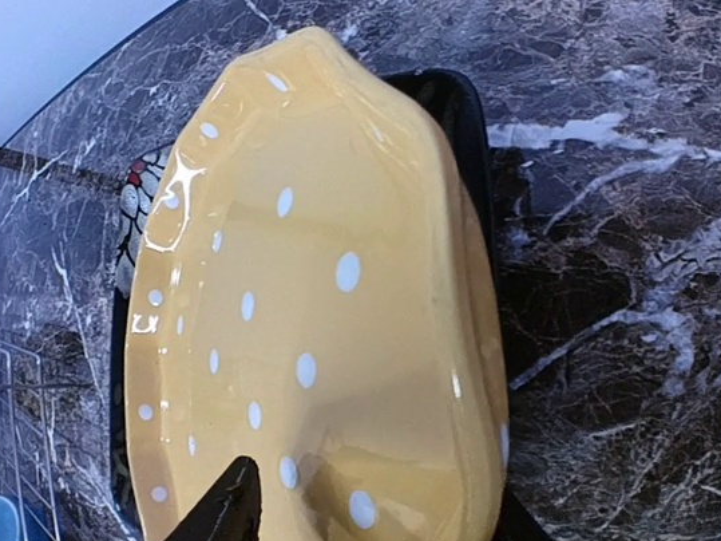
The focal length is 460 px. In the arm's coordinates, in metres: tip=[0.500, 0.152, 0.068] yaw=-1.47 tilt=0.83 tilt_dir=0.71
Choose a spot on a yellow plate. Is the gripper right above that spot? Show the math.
Yellow plate: at (312, 330)
Going straight down, the gripper lands at: (366, 476)
Error right in the image ≈ -0.022 m
Error up in the image ≈ 0.034 m
Image right, in the arm's axes = (cos(yaw), sin(yaw)) = (cos(-1.47), sin(-1.47)) = (0.101, -0.995)
Image up, in the arm's axes = (-sin(yaw), cos(yaw)) = (0.995, 0.101)
Move = error right · image right + error up · image up = -0.022 · (0.101, -0.995) + 0.034 · (0.995, 0.101) = (0.032, 0.025) m
Goal = tip + move = (0.500, 0.152) + (0.032, 0.025) = (0.532, 0.177) m
Length of the move = √(0.032² + 0.025²) = 0.041 m
Lined up (within 0.02 m)? 0.041 ≥ 0.02, so no
